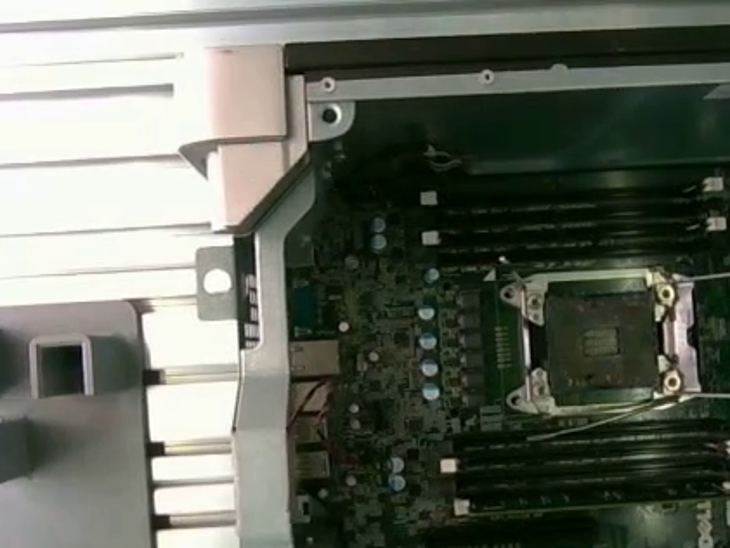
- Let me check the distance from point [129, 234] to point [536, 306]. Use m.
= 0.225
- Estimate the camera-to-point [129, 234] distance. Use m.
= 0.386
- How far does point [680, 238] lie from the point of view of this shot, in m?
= 0.360
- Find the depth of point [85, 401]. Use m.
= 0.372
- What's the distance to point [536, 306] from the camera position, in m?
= 0.357
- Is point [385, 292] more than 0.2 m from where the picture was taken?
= Yes.
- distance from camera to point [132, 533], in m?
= 0.365
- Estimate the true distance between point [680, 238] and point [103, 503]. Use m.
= 0.341
